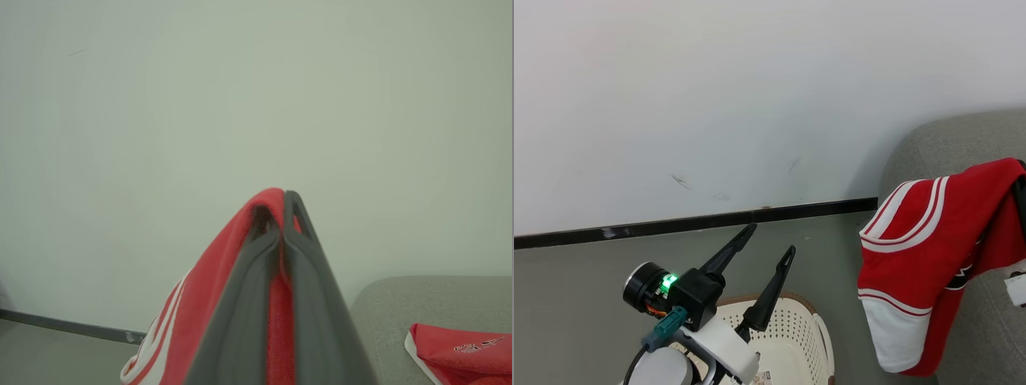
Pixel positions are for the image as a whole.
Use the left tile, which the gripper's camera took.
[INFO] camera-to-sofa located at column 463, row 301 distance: 39.7 cm
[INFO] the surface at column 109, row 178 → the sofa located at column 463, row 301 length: 77.6 cm
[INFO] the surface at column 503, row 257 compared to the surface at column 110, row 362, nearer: The surface at column 503, row 257
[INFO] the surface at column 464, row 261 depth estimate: 48.7 cm
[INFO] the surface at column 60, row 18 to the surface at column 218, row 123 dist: 40.8 cm
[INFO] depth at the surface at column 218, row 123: 55.5 cm
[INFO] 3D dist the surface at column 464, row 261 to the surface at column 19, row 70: 104.9 cm
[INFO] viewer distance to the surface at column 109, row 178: 68.7 cm
